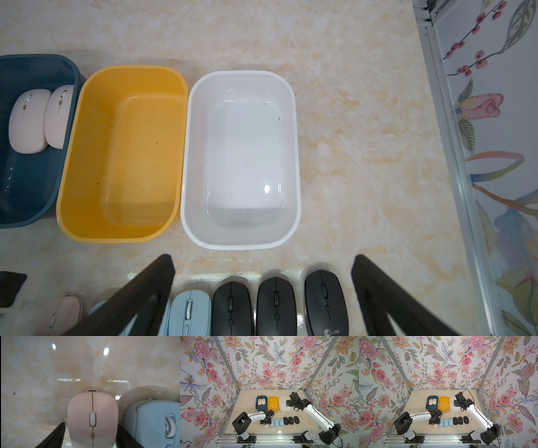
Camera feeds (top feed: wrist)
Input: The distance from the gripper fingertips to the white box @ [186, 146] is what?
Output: ~21.7 cm
